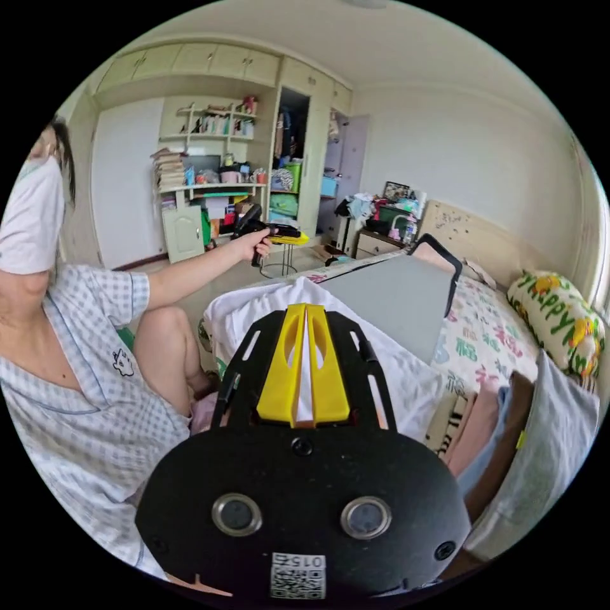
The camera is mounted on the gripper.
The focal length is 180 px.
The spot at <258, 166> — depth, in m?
2.248
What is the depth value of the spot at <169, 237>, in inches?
72.2
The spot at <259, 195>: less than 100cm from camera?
No
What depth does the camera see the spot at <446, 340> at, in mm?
577
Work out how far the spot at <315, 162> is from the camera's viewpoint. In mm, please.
2495
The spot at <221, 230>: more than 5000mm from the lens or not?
No
